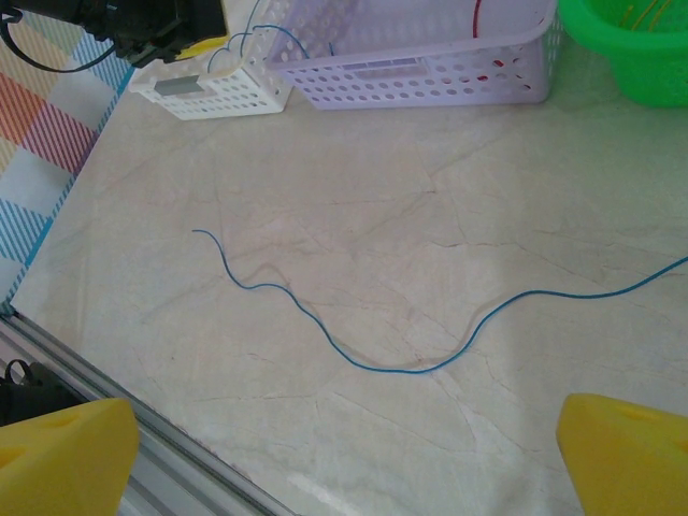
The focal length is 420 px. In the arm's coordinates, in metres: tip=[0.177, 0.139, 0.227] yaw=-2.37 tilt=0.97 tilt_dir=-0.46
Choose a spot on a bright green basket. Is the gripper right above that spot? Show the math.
Bright green basket: at (641, 34)
Spot straight below the gripper: (497, 439)
Gap right in the picture ≈ 0.118 m
Gap up in the picture ≈ 0.190 m
Picture right, in the arm's axes = (cos(yaw), sin(yaw)) = (cos(-2.37), sin(-2.37)) = (-0.717, -0.697)
Picture up, in the arm's axes = (-sin(yaw), cos(yaw)) = (0.697, -0.717)
Move = gap right × picture right + gap up × picture up = 0.118 × (-0.717, -0.697) + 0.190 × (0.697, -0.717) = (0.048, -0.218) m
Goal = tip + move = (0.177, 0.139) + (0.048, -0.218) = (0.225, -0.079) m
Distance to move = √(0.048² + (-0.218)²) = 0.223 m
Lined up (within 0.02 m)? 0.223 ≥ 0.02, so no
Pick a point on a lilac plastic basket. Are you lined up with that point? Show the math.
Lilac plastic basket: at (404, 53)
Spot straight below the gripper: (497, 439)
Gap right in the picture ≈ -0.012 m
Gap up in the picture ≈ 0.269 m
Picture right, in the arm's axes = (cos(yaw), sin(yaw)) = (cos(-2.37), sin(-2.37)) = (-0.717, -0.697)
Picture up, in the arm's axes = (-sin(yaw), cos(yaw)) = (0.697, -0.717)
Move = gap right × picture right + gap up × picture up = -0.012 × (-0.717, -0.697) + 0.269 × (0.697, -0.717) = (0.196, -0.185) m
Goal = tip + move = (0.177, 0.139) + (0.196, -0.185) = (0.373, -0.046) m
Distance to move = √(0.196² + (-0.185)²) = 0.270 m
Lined up (within 0.02 m)? 0.270 ≥ 0.02, so no
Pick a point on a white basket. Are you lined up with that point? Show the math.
White basket: at (238, 88)
Spot straight below the gripper: (497, 439)
Gap right in the picture ≈ -0.199 m
Gap up in the picture ≈ 0.345 m
Picture right, in the arm's axes = (cos(yaw), sin(yaw)) = (cos(-2.37), sin(-2.37)) = (-0.717, -0.697)
Picture up, in the arm's axes = (-sin(yaw), cos(yaw)) = (0.697, -0.717)
Move = gap right × picture right + gap up × picture up = -0.199 × (-0.717, -0.697) + 0.345 × (0.697, -0.717) = (0.383, -0.109) m
Goal = tip + move = (0.177, 0.139) + (0.383, -0.109) = (0.560, 0.030) m
Distance to move = √(0.383² + (-0.109)²) = 0.398 m
Lined up (within 0.02 m)? 0.398 ≥ 0.02, so no
